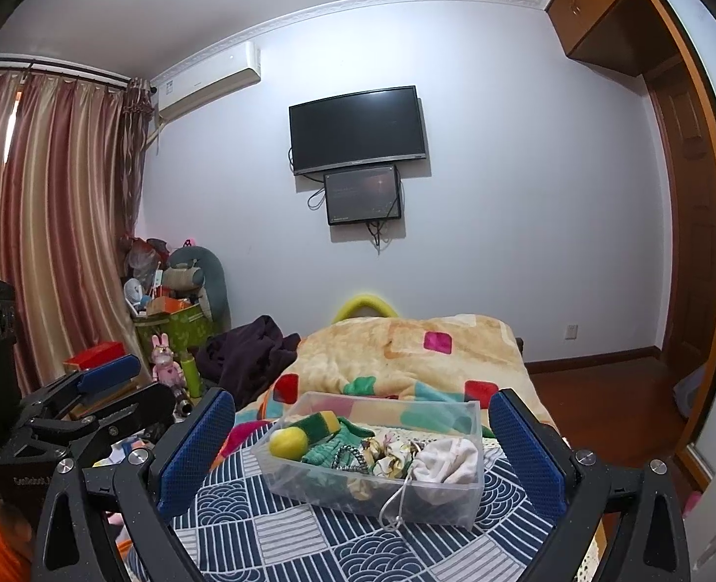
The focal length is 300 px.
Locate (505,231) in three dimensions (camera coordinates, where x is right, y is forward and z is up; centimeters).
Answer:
(80.9, 151.7, 33.8)

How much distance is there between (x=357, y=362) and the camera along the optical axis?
84.6cm

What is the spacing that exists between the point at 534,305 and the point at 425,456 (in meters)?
1.604

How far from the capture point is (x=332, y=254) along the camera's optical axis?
1731 millimetres

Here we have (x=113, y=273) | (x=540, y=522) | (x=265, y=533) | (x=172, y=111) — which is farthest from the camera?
(x=172, y=111)

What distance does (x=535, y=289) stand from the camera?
1547 millimetres

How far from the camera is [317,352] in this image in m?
0.926

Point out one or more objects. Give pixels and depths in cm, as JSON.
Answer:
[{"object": "orange blanket", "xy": [408, 346], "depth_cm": 85.8}, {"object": "white drawstring pouch", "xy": [450, 461], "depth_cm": 25.9}]

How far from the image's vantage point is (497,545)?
201 mm

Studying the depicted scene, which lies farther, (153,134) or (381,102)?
(153,134)

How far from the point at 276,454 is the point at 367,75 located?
1874 millimetres

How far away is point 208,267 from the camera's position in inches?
69.75

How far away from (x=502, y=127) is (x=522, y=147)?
155 mm

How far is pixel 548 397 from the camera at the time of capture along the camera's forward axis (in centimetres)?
136.8

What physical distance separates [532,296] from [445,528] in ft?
5.321

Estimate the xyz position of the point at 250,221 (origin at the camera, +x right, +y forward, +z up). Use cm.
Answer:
(-66.7, 177.9, 43.8)

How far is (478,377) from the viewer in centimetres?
69.8

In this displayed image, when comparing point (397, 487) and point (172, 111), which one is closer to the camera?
point (397, 487)
